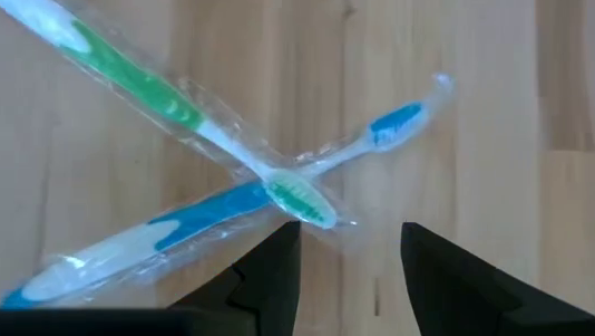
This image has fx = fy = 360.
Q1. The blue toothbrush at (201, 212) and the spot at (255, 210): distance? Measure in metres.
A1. 0.022 metres

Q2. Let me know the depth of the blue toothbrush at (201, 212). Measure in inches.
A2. 5.8 inches

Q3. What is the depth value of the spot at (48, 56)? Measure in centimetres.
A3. 15.2 centimetres

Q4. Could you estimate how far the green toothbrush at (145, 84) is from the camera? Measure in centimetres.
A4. 15.2 centimetres

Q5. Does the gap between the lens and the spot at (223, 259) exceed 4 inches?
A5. yes

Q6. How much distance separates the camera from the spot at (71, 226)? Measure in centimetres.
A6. 14.7 centimetres

